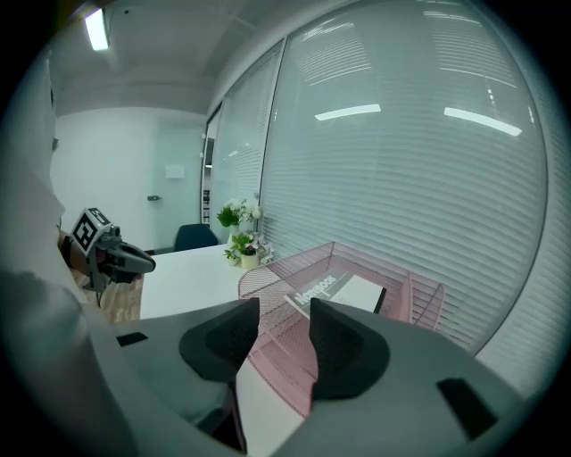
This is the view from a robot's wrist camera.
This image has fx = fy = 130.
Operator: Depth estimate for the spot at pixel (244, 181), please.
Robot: About 88 centimetres.
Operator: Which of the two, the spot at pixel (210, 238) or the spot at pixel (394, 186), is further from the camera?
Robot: The spot at pixel (210, 238).
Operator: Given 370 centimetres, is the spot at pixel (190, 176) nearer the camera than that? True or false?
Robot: True.
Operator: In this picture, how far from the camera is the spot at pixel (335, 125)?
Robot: About 40 centimetres.
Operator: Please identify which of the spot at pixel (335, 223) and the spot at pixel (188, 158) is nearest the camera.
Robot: The spot at pixel (335, 223).
